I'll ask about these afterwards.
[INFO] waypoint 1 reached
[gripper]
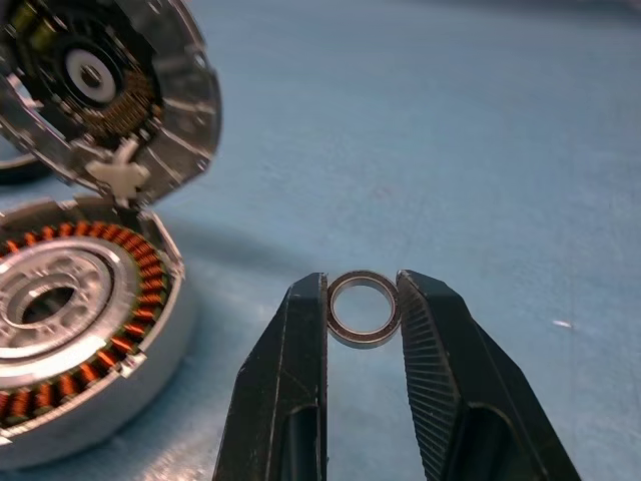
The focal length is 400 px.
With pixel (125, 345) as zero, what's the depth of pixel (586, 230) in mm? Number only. 83
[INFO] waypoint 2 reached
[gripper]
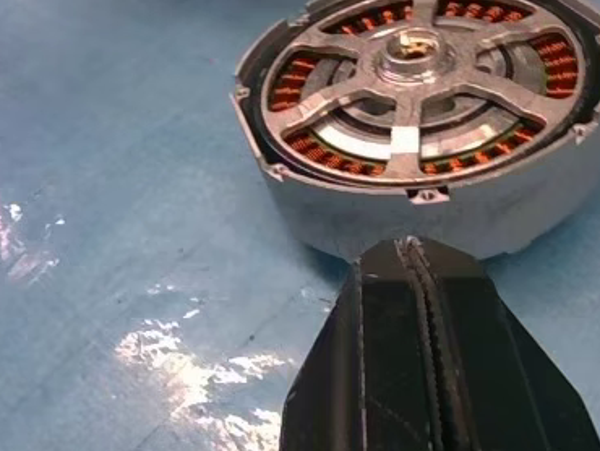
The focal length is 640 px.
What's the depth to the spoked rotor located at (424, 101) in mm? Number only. 152
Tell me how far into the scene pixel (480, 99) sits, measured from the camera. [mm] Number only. 151
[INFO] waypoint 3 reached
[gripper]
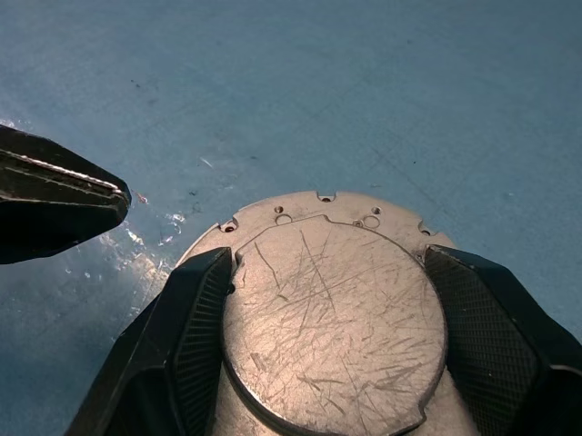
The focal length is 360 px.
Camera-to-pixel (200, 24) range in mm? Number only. 274
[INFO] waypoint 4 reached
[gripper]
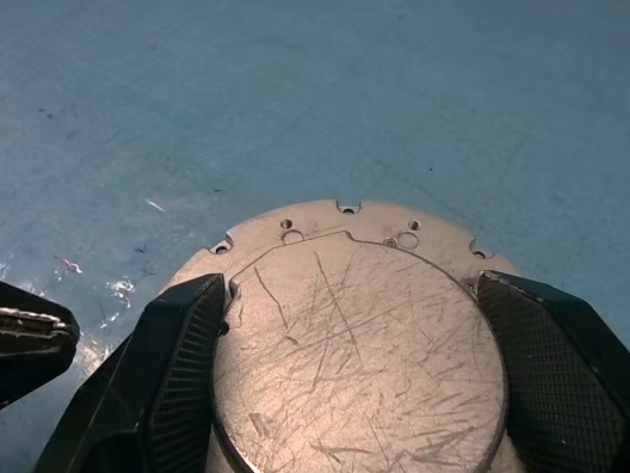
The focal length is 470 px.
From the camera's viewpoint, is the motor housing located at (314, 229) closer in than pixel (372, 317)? No.
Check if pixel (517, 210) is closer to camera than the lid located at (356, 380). No.
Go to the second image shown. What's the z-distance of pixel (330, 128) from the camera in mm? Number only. 157
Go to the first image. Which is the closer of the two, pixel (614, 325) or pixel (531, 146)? pixel (614, 325)
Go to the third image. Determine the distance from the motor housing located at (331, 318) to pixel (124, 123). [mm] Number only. 179
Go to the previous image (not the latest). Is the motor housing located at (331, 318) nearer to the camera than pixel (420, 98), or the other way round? motor housing located at (331, 318)
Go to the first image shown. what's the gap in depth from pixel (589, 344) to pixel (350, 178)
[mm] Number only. 69
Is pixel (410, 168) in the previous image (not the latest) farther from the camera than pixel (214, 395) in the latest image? Yes.
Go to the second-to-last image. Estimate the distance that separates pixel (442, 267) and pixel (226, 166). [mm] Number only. 127
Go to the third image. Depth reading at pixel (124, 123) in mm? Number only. 207
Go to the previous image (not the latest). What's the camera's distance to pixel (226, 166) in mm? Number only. 189
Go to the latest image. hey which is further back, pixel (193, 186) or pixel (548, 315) pixel (193, 186)
